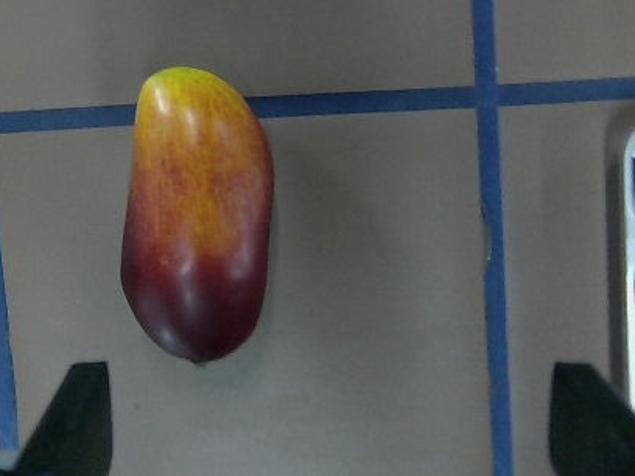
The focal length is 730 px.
(1) i wonder if the mango seen at <196, 226> is wider than 20 cm
(yes/no)
Solution: No
(2) Longest side of the mango seen at <196, 226> — how long? (in cm)
Solution: 12.6
